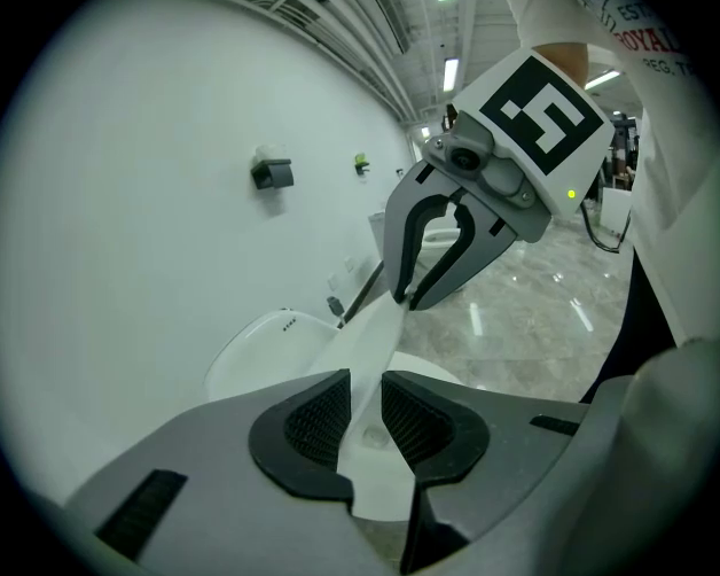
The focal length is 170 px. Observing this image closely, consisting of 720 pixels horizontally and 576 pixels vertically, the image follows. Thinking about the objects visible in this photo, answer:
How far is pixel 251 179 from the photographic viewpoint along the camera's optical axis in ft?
2.083

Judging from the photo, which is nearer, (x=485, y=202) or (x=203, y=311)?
(x=485, y=202)

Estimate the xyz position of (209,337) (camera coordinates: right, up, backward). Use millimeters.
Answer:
(-545, -182, -503)

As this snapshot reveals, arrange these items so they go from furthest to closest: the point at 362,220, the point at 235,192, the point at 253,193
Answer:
the point at 362,220, the point at 253,193, the point at 235,192

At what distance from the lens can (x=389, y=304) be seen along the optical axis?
5.73 inches

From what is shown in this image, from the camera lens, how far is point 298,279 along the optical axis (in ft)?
2.962

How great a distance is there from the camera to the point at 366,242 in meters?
1.632

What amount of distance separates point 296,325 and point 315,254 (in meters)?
0.641

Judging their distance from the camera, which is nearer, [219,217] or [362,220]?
[219,217]

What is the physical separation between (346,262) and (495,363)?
1.154 m

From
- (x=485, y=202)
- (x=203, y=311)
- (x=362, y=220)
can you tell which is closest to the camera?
(x=485, y=202)

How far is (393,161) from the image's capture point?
8.667 ft

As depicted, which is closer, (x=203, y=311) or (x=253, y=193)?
(x=203, y=311)

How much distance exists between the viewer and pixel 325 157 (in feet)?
3.537

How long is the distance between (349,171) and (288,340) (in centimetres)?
150.4

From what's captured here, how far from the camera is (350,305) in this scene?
1.349 m

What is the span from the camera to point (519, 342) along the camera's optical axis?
718 mm

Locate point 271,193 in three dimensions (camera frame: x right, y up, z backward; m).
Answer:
(-0.435, 0.461, -0.732)

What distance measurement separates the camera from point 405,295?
14.8 cm

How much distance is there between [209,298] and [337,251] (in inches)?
33.76

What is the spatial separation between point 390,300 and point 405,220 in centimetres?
6.6

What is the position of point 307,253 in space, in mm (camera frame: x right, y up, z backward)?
(-300, 201, -965)

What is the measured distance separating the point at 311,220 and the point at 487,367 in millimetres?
1250
